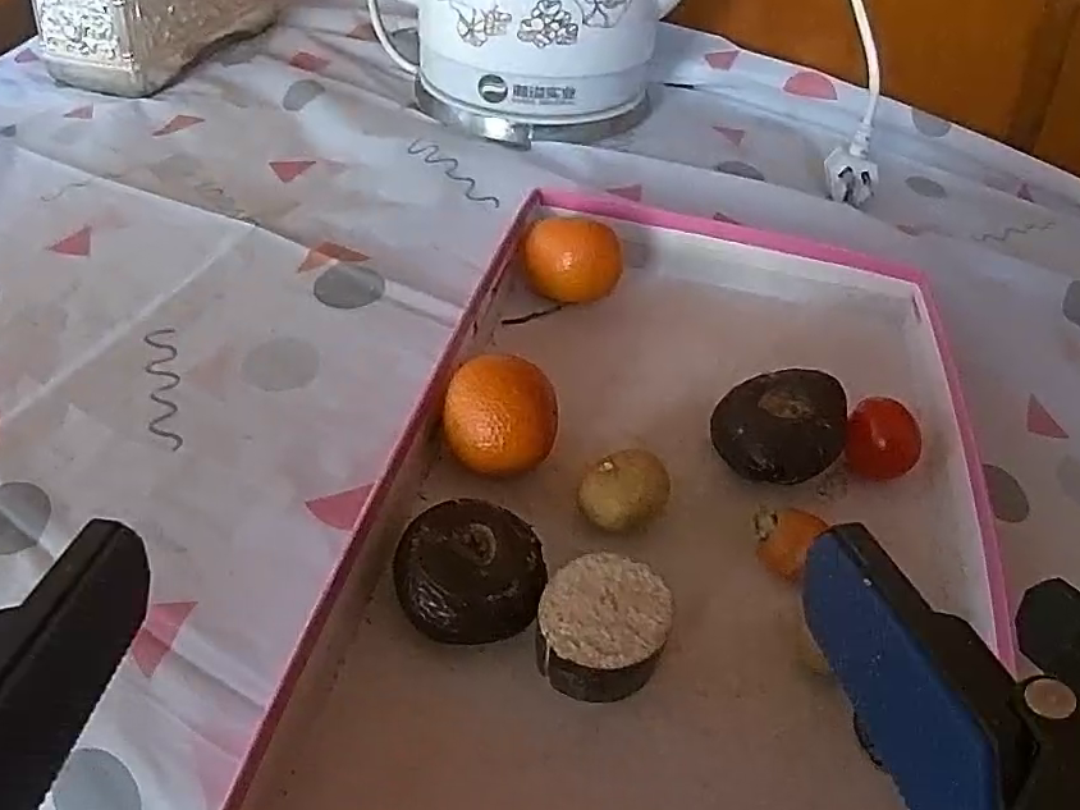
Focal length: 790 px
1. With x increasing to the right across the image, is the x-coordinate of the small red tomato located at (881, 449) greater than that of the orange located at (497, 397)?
yes
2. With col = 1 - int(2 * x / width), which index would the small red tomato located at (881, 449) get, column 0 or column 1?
column 0
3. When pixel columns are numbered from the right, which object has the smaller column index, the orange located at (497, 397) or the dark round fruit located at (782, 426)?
the dark round fruit
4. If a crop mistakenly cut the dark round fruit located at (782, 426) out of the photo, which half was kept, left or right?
left
